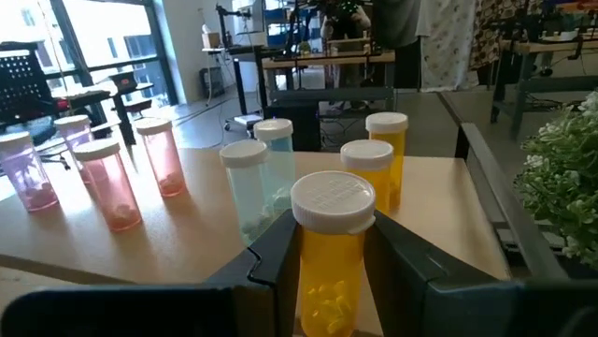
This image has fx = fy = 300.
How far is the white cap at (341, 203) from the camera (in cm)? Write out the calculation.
Physical size ≈ 2.5 cm
Edge pixels: (291, 203), (374, 203)
Apparent size = 374 − 291 = 83 px
Depth = focal length × physical size ÷ apparent size = 300 × 2.5 ÷ 83 = 9.0 cm
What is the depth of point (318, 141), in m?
2.804
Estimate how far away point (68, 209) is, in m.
0.248
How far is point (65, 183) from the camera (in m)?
0.295
